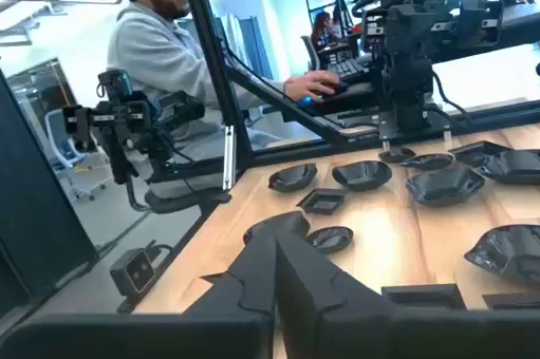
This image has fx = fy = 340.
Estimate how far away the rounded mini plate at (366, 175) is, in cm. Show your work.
Actual size ≈ 8.3 cm
Edges: (337, 182), (390, 170)
Apparent size = √((390 - 337)² + (182 - 170)²) = 54 px
Distance = focal length × actual size / apparent size = 340 × 8.3 / 54 = 52.3 cm
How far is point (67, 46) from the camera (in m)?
3.865
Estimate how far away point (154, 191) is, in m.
0.936
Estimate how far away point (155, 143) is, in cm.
87.4
